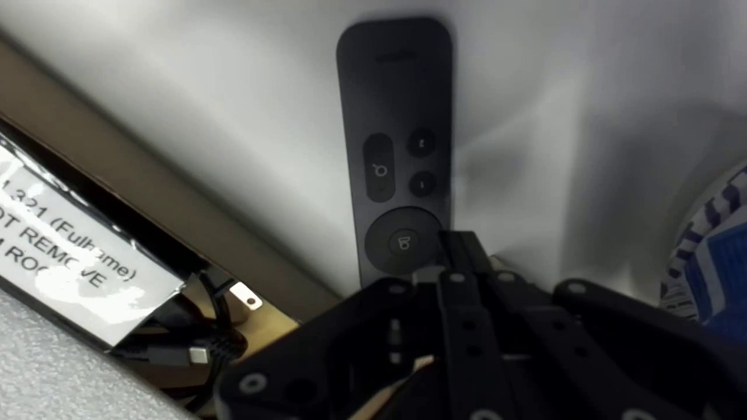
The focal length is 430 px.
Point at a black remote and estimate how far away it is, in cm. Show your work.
Pixel: (397, 100)
Edge pixels: (347, 155), (451, 144)
Size in the image = sqrt((451 - 347)^2 + (155 - 144)^2) = 105 px
True size: about 4.6 cm
Distance = focal length * true size / size in the image = 430 * 4.6 / 105 = 18.8 cm
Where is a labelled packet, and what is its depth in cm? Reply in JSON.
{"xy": [76, 251], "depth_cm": 14.8}
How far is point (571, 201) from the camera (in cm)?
21.8
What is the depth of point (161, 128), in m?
0.17
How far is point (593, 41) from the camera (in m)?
0.18
